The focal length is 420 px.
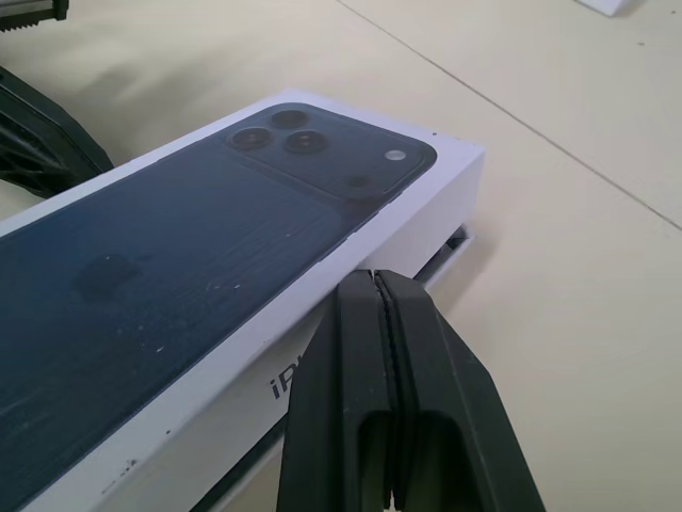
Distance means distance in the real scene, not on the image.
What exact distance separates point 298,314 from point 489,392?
0.04 m

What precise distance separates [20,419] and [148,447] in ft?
0.09

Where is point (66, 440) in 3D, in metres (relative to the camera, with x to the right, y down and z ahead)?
(-0.046, 0.032, 0.072)

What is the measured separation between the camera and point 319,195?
119 millimetres

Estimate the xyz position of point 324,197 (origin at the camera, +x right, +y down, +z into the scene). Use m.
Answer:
(-0.003, -0.016, 0.118)

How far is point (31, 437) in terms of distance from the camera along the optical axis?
0.239ft

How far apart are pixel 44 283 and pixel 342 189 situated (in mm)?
79

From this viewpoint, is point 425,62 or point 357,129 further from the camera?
point 425,62

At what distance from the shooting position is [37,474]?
0.07m

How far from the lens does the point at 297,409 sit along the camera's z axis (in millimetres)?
61

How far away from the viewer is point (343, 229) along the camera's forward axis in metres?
0.11

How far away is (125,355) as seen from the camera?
8.4 cm

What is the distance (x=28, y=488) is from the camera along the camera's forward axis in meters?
0.07

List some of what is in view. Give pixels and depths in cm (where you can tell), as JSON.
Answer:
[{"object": "lid", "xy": [212, 245], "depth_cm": 10.6}, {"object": "white box", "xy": [447, 254]}]

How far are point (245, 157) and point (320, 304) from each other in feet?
0.22

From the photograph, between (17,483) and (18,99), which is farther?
(18,99)

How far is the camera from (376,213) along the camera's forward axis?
11.2cm

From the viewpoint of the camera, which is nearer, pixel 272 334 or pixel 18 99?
pixel 272 334
